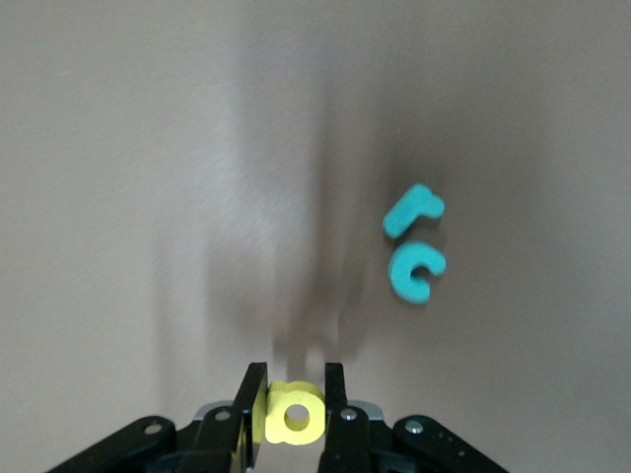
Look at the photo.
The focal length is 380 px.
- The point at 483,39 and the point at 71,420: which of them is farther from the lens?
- the point at 71,420
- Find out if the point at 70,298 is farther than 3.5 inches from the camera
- yes
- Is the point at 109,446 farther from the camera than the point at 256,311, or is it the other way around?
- the point at 256,311
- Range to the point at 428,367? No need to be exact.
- 7 inches
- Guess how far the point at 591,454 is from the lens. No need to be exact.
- 7 inches
